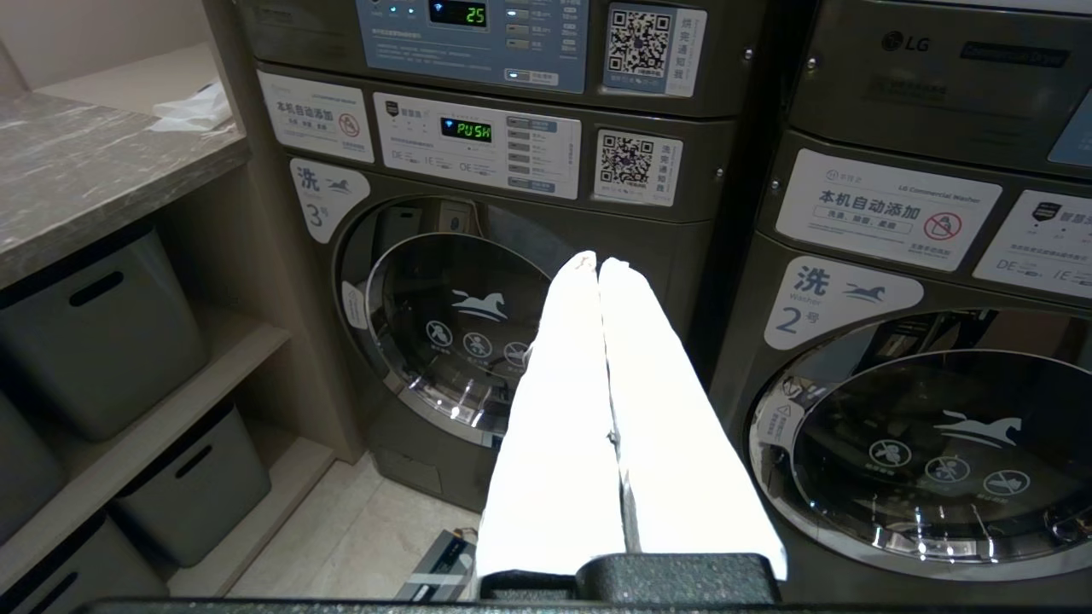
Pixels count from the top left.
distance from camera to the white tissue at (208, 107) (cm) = 92.9
